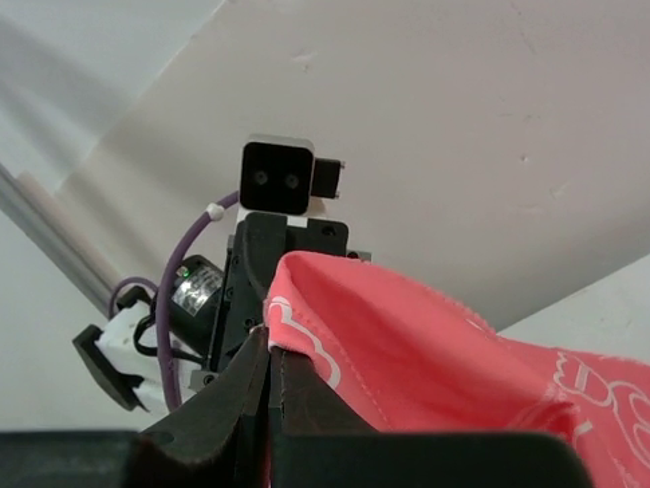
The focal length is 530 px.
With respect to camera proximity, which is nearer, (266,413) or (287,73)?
(266,413)

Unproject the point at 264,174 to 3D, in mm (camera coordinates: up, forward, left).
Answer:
(40, 308, 35)

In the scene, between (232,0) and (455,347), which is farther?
(232,0)

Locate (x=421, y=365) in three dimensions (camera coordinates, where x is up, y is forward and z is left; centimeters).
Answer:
(-3.8, 16.6, -3.0)

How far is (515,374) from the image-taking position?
6.48 inches

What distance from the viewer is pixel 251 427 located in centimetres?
7.9

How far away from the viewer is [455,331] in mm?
168

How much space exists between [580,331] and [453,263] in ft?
0.622

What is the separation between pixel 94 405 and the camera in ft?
2.898

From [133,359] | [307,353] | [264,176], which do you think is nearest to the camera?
[307,353]

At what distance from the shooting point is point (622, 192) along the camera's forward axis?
2.153ft

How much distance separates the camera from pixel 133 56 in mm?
682

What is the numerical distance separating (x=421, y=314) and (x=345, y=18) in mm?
536

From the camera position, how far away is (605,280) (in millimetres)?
643

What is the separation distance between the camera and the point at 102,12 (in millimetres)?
665

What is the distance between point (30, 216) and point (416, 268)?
1.736 feet

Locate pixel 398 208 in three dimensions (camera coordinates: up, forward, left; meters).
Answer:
(0.046, 0.712, -0.096)

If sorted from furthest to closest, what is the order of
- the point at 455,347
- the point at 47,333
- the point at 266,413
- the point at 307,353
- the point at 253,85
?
1. the point at 47,333
2. the point at 253,85
3. the point at 455,347
4. the point at 307,353
5. the point at 266,413

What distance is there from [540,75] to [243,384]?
2.025 feet

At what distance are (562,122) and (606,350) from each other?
264 mm

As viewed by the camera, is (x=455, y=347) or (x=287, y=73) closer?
(x=455, y=347)

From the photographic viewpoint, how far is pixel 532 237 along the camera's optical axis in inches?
27.51

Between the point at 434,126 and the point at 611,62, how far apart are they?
196 mm
